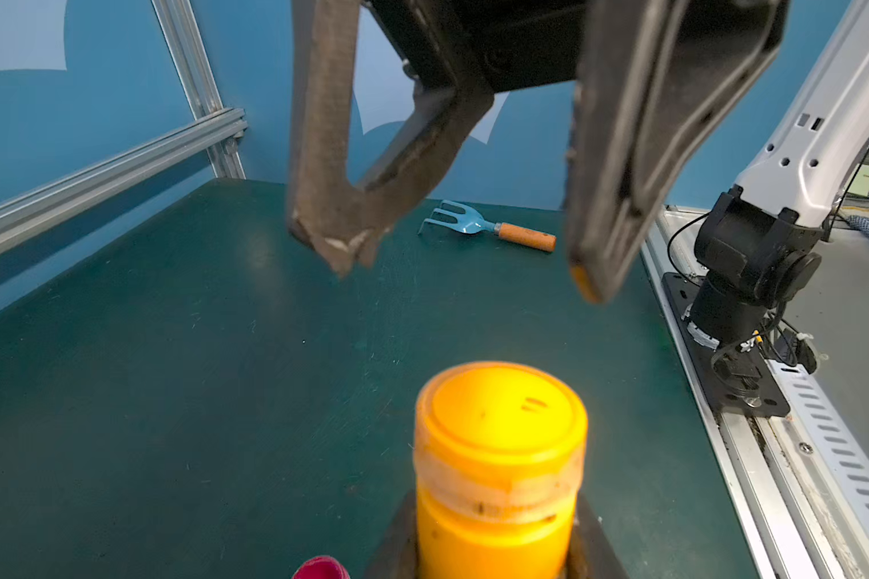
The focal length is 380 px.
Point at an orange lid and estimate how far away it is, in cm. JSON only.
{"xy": [500, 407], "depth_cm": 7.1}
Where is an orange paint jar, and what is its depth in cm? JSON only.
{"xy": [497, 484], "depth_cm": 6.2}
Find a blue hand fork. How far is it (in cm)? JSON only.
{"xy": [485, 226], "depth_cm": 54.5}
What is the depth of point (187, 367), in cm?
34.7
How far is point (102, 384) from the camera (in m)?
0.328
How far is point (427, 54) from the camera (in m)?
0.106
